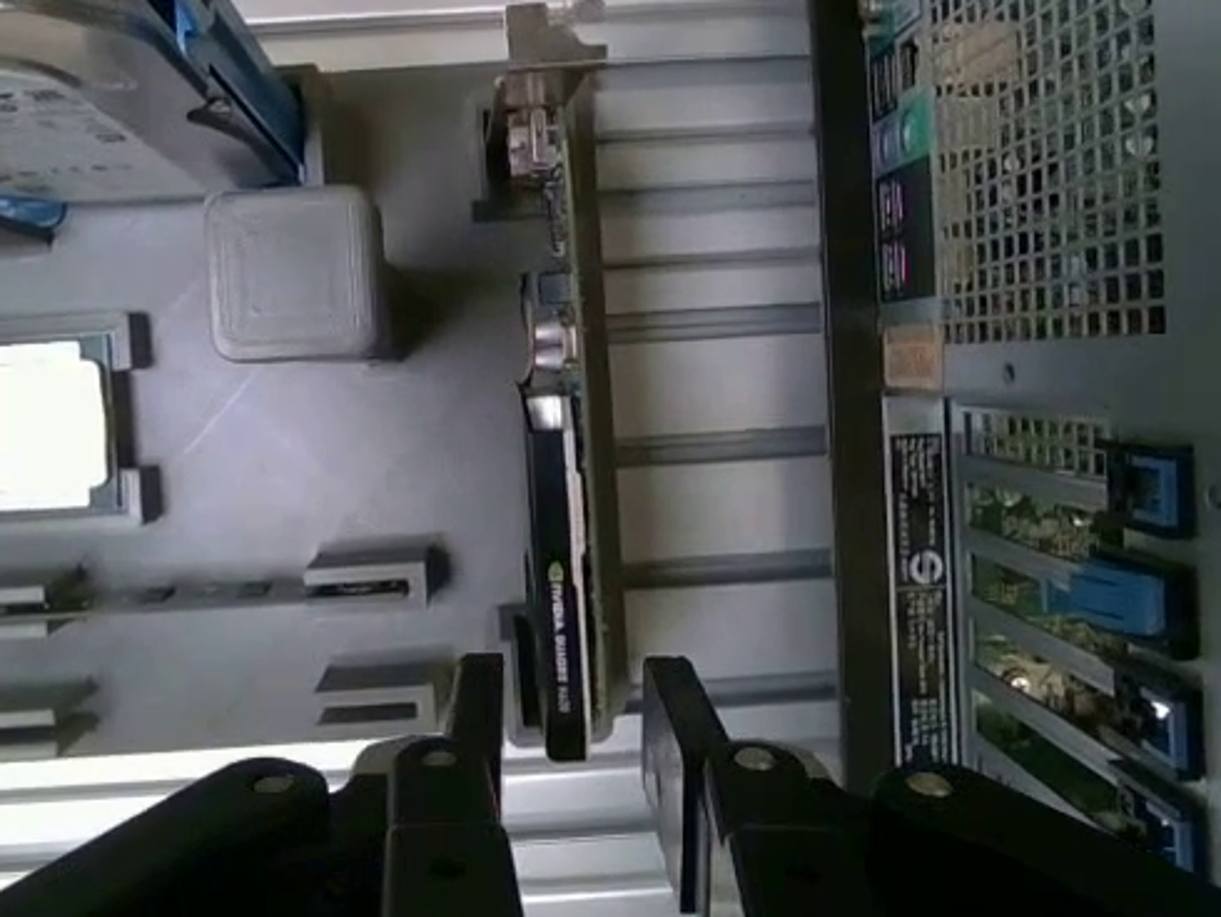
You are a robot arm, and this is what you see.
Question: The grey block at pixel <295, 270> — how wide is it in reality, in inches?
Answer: about 1.1 in

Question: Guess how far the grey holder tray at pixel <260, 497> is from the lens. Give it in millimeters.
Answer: about 304 mm

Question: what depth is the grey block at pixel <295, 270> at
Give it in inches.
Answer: about 6.5 in

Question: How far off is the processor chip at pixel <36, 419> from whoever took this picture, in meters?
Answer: about 0.288 m

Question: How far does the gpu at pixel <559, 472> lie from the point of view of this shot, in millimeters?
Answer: about 231 mm

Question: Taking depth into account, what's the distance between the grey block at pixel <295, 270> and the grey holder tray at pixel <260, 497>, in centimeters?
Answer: about 15.4 cm

